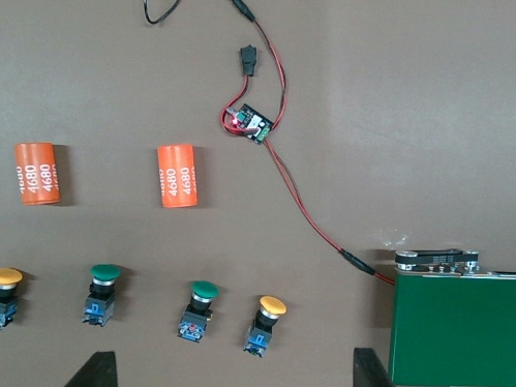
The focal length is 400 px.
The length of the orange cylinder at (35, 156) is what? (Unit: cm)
7.9 centimetres
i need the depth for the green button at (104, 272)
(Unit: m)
0.543 metres
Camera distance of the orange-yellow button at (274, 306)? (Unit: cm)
55.1 centimetres
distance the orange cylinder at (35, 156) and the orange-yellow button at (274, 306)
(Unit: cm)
37.2 centimetres
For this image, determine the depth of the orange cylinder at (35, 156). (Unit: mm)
516 millimetres
